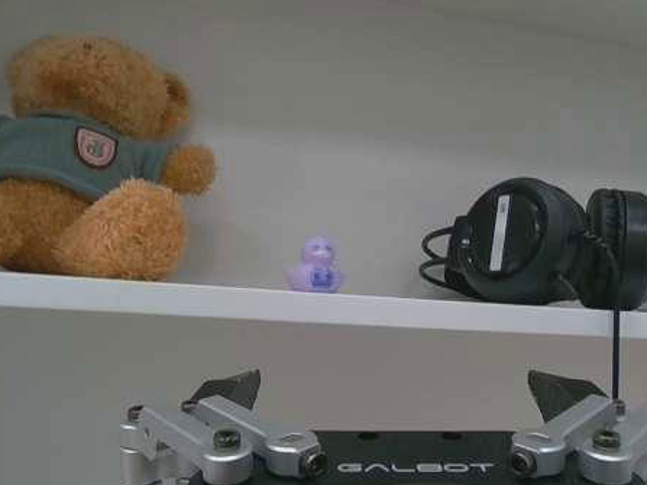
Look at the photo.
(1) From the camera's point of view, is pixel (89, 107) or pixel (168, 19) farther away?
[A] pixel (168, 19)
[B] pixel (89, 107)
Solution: [A] pixel (168, 19)
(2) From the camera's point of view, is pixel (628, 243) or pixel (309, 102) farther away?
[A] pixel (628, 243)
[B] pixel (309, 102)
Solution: [B] pixel (309, 102)
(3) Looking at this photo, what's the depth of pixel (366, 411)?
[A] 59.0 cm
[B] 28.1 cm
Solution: [A] 59.0 cm
